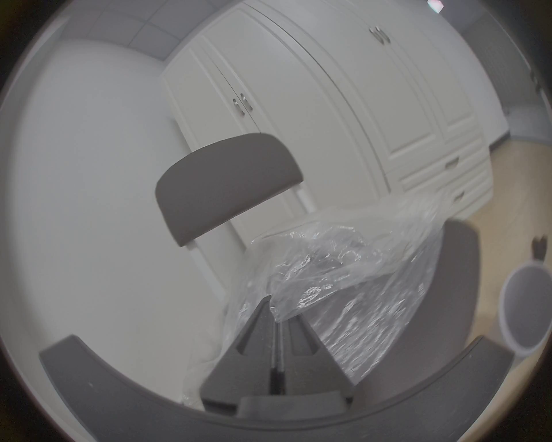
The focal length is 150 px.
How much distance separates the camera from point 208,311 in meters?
0.671

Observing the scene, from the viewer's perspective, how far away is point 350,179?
0.599m

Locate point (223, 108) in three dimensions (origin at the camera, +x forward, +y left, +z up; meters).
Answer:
(0.619, 0.260, 0.572)

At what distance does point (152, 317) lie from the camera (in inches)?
16.88

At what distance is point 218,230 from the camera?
85.9 centimetres

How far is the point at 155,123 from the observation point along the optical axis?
2.355 ft

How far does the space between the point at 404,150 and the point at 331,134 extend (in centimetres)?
34.1

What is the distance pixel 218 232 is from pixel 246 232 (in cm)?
17.7

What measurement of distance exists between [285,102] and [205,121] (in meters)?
0.438

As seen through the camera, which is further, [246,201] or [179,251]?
[179,251]

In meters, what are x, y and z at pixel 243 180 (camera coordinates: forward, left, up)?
(0.361, 0.080, 0.103)

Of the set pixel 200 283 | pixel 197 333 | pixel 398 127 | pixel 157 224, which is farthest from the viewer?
pixel 200 283

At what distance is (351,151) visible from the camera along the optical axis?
557 mm

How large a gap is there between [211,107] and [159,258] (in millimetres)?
804

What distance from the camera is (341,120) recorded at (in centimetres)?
52.2

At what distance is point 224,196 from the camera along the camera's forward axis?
1.114 feet

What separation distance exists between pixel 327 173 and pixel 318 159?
2.91 inches

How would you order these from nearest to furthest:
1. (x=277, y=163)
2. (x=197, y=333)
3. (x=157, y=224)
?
(x=277, y=163) → (x=197, y=333) → (x=157, y=224)

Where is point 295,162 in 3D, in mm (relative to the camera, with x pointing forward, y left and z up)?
(419, -58, 173)

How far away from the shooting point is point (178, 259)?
0.660 m

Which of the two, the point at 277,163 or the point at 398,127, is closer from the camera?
the point at 277,163

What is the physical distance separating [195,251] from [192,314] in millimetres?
510
